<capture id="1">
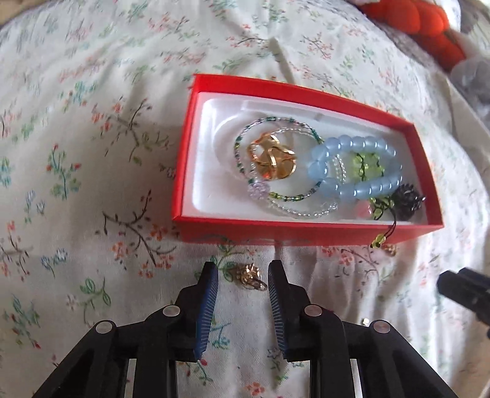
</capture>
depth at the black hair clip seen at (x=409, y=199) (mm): 129
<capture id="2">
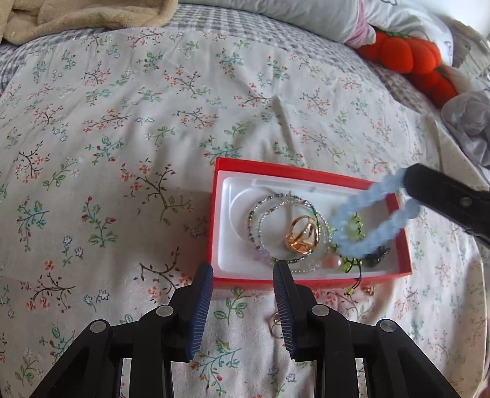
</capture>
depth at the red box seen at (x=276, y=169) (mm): 181
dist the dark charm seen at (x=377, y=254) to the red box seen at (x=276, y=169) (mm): 117
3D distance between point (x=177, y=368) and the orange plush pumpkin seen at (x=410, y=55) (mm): 920
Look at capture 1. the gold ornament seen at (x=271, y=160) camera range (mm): 121
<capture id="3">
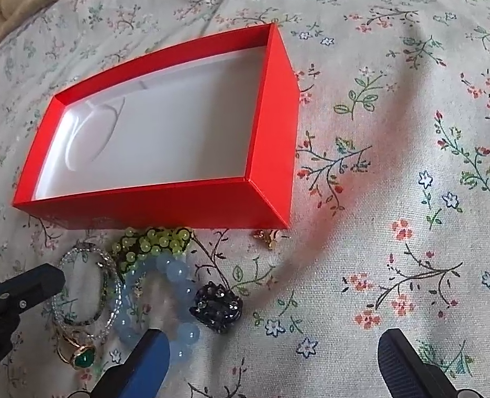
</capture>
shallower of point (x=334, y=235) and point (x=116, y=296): point (x=334, y=235)
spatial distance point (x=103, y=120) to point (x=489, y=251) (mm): 250
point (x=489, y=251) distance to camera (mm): 125
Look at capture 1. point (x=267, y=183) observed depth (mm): 123
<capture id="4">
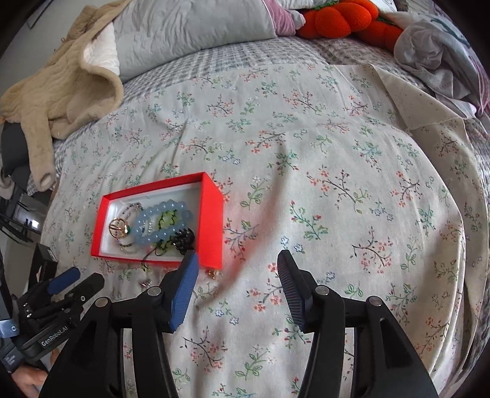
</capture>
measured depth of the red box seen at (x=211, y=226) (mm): 190
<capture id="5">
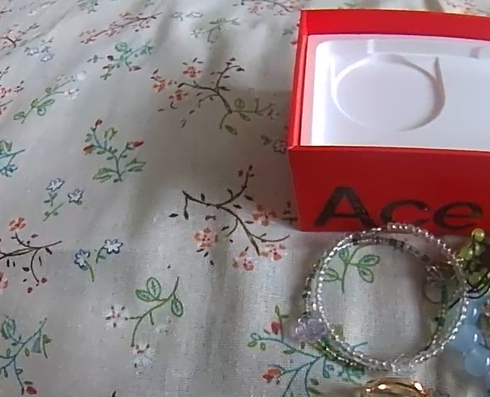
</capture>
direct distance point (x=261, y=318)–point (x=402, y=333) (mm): 58
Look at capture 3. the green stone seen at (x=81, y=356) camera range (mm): 176
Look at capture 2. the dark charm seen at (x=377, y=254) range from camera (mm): 171
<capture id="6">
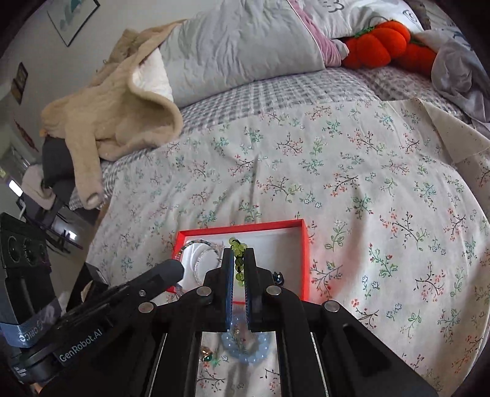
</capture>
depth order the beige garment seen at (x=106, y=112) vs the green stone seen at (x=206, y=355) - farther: beige garment
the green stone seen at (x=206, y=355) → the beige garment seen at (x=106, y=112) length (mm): 1117
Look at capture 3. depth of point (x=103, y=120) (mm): 209
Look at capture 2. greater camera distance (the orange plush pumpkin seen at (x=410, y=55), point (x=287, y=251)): orange plush pumpkin seen at (x=410, y=55)
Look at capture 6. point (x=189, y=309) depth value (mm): 66
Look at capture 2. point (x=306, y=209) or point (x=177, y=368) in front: point (x=177, y=368)
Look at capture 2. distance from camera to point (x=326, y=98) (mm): 351
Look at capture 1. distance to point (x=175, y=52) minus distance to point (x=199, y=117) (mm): 82
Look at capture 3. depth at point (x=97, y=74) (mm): 196
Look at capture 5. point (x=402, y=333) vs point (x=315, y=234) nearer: point (x=402, y=333)
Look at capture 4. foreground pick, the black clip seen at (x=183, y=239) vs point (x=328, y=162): black clip seen at (x=183, y=239)
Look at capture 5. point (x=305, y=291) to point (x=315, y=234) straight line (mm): 29
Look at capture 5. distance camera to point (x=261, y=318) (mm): 181
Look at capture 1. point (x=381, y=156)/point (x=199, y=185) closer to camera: point (x=199, y=185)
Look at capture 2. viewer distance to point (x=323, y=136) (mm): 298
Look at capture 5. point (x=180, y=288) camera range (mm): 193
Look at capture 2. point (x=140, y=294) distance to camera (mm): 156
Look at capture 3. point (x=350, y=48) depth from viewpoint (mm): 202
